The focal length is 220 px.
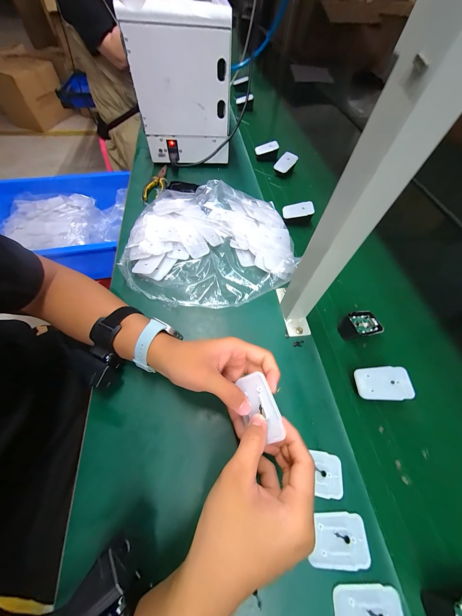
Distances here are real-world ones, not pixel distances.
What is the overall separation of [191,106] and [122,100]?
34.16 inches

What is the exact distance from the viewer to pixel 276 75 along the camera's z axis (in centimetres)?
131.9

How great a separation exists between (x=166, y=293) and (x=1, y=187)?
0.85 meters

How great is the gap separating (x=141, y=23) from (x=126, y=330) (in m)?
0.56

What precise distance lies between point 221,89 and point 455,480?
819mm

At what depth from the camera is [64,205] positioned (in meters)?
0.75

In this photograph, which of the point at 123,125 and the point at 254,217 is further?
the point at 123,125

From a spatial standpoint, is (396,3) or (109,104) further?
(396,3)

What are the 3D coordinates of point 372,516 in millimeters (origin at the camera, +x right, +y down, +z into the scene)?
(165, 244, 252)

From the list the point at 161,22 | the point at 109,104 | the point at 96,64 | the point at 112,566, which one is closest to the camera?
the point at 112,566

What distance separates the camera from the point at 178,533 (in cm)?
23.1

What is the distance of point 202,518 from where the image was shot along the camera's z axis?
16.6cm

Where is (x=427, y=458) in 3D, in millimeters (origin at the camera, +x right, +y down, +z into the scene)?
(270, 207, 296)

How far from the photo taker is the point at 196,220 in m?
0.45

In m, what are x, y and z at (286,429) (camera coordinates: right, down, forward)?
(0.054, 0.120, 0.213)

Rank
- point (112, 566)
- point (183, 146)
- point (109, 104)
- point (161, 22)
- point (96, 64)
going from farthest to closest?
point (109, 104) → point (96, 64) → point (183, 146) → point (161, 22) → point (112, 566)

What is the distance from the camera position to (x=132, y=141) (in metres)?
1.12

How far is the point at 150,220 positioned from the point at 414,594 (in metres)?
0.63

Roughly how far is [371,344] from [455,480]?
19.9cm

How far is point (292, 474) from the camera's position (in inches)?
7.19

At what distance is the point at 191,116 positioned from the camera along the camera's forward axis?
1.724ft

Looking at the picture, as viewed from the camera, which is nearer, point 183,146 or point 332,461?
point 332,461

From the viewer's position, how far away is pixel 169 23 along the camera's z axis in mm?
395
